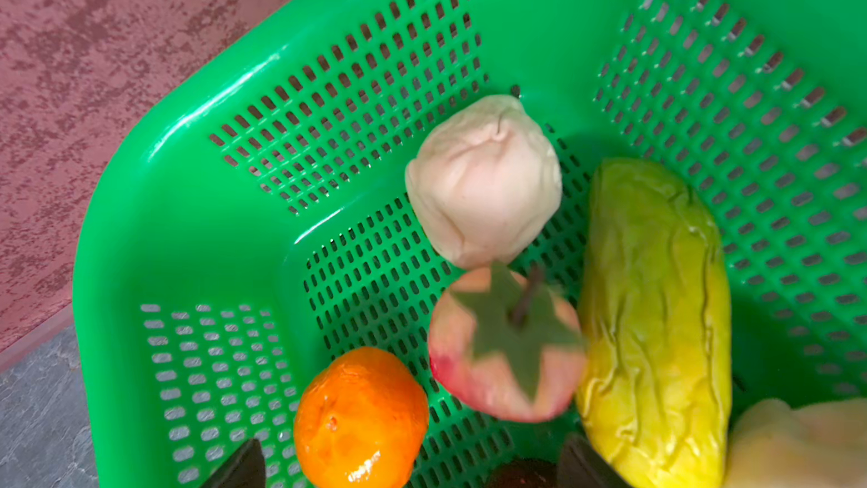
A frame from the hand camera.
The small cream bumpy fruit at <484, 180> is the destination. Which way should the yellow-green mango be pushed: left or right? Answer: Left
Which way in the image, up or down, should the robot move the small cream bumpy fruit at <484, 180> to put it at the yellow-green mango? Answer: Down
